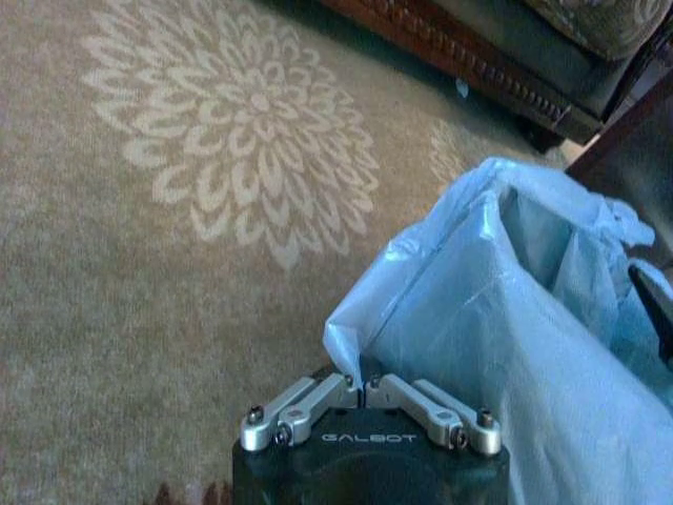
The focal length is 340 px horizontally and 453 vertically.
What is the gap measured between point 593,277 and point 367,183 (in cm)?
42.7

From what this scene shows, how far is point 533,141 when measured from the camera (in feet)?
4.018

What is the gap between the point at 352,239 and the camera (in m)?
0.516

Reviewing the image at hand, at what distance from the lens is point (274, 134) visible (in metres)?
0.527

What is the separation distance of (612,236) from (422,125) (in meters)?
0.651

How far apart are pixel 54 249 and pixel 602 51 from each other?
42.86 inches

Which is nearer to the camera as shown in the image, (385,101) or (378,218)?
(378,218)

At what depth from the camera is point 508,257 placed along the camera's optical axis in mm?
165

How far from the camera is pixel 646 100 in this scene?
1.674 ft

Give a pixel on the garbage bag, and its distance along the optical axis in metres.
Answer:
(505,317), 0.154 metres

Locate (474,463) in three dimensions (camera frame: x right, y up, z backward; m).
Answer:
(0.043, -0.051, -0.112)

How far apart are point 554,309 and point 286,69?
1.882ft

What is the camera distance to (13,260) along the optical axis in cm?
28.4

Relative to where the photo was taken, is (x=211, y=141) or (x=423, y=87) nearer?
(x=211, y=141)

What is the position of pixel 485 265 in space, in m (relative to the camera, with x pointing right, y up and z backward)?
(0.070, -0.003, -0.167)

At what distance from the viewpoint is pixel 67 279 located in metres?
0.298

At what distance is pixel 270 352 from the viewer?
36.9 cm

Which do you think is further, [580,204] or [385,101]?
[385,101]
